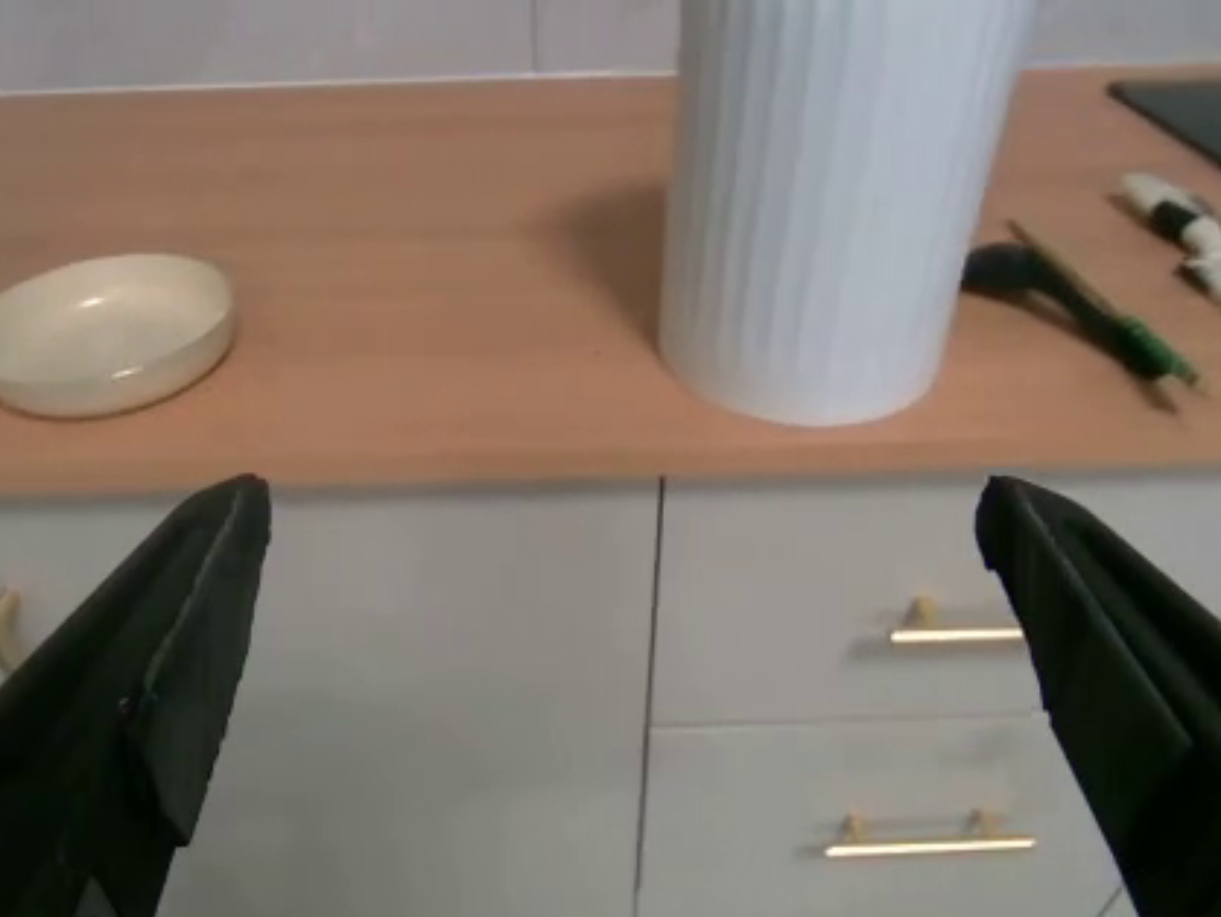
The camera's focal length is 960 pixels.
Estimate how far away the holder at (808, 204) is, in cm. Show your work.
Actual size ≈ 12.9 cm
Endpoints: (670, 195), (976, 217)
Size in pixels = √((976 − 670)² + (217 − 195)²) = 307 px
Distance = focal length × actual size ÷ size in pixels = 960 × 12.9 ÷ 307 = 40.3 cm
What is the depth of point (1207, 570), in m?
0.505
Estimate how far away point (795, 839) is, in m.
0.682
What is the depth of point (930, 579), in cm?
50.8
